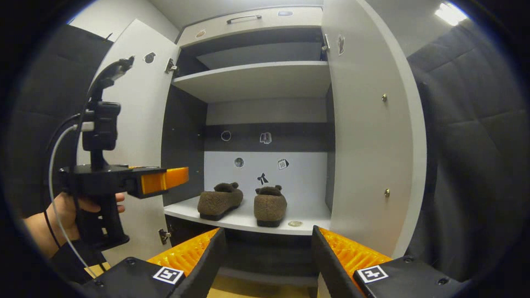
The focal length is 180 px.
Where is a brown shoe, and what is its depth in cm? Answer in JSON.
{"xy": [269, 201], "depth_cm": 40.3}
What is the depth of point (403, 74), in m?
0.090
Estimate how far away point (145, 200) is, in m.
0.363
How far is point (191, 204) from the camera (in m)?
0.514
